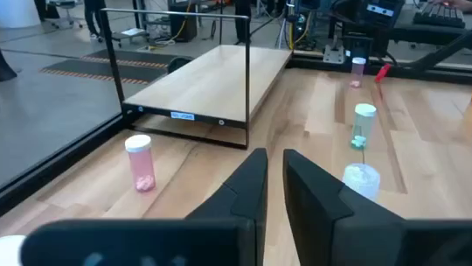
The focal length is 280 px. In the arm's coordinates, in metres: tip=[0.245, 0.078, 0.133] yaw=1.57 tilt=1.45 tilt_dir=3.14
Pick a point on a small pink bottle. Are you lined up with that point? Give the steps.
Small pink bottle: at (137, 143)
Where the gripper would land if lowered straight down: below the image
Gap right in the image ≈ -0.135 m
Gap up in the image ≈ 0.177 m
Image right, in the arm's axes = (cos(yaw), sin(yaw)) = (cos(1.57), sin(1.57)) = (0.001, 1.000)
Image up, in the arm's axes = (-sin(yaw), cos(yaw)) = (-1.000, 0.001)
Move = gap right · image right + gap up · image up = -0.135 · (0.001, 1.000) + 0.177 · (-1.000, 0.001) = (-0.177, -0.135) m
Target = tip + move = (0.245, 0.078) + (-0.177, -0.135) = (0.068, -0.057) m
Length of the move = √((-0.177)² + (-0.135)²) = 0.223 m
Lined up (within 0.02 m)? 0.223 ≥ 0.02, so no
